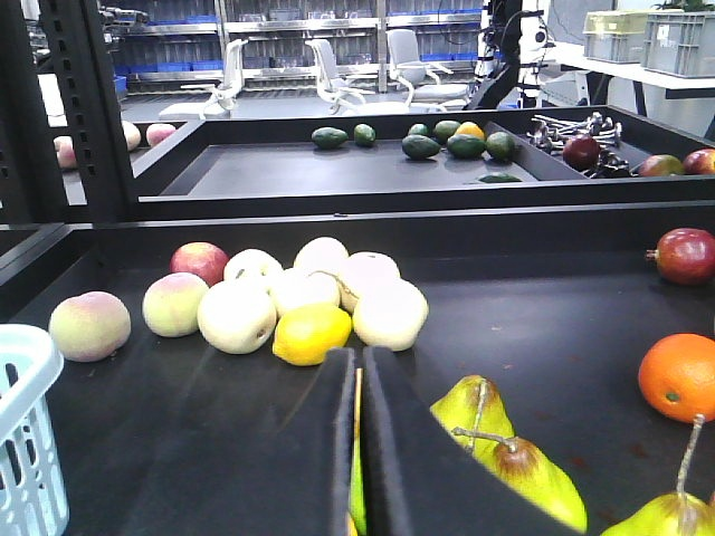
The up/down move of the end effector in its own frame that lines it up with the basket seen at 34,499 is 21.3 cm down.
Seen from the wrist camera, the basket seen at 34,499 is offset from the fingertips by 20.9 cm to the left.
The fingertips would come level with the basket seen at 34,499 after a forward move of 18.4 cm.
